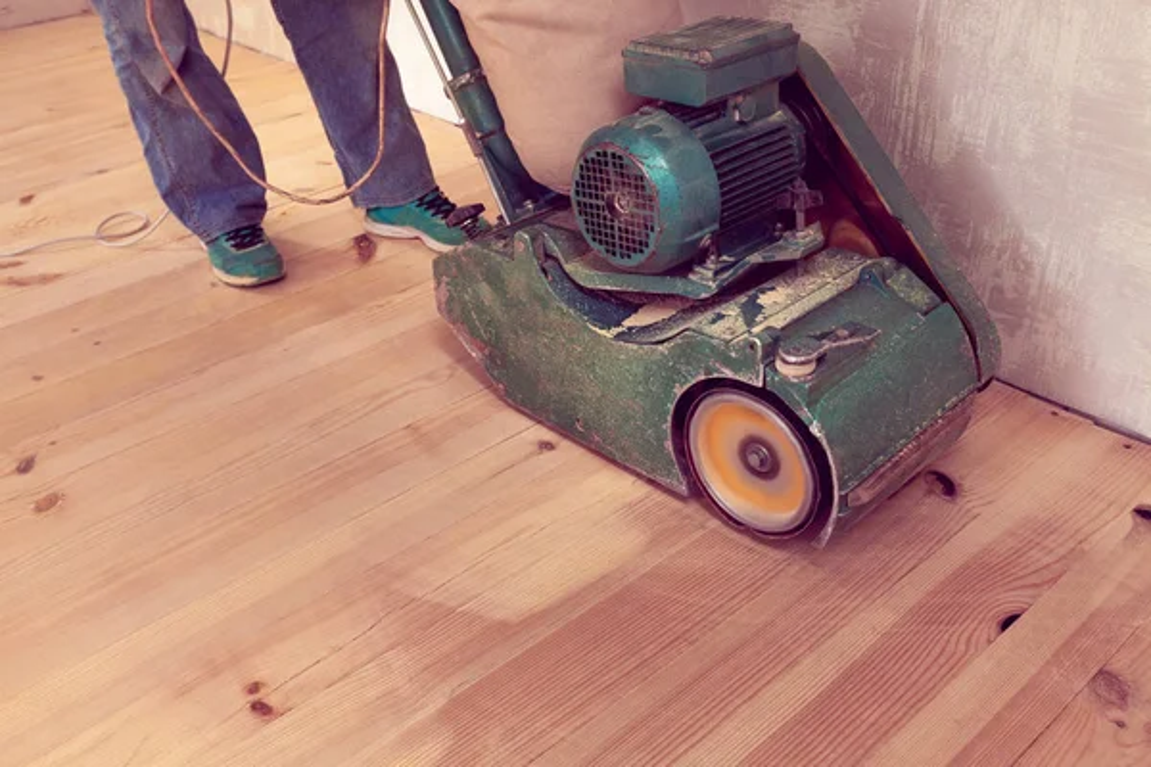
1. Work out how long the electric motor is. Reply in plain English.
Physically, the electric motor is about 0.34 m in length.
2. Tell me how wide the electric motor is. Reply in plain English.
From the image, the width of the electric motor is estimated at 0.23 m.
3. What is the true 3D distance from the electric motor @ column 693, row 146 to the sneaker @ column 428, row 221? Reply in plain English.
The distance from the electric motor @ column 693, row 146 to the sneaker @ column 428, row 221 is 0.94 m.
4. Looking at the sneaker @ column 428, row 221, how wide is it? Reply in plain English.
Measured across, the sneaker @ column 428, row 221 comes to 0.09 m.
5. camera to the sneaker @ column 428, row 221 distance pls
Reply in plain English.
From the lens, the sneaker @ column 428, row 221 is about 2.91 m away.
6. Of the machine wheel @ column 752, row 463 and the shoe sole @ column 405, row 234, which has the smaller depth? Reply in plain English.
When the machine wheel @ column 752, row 463 and the shoe sole @ column 405, row 234 are compared by distance to the camera, the closer is the machine wheel.
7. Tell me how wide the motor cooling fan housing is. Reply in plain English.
The width of the motor cooling fan housing is 0.19 m.
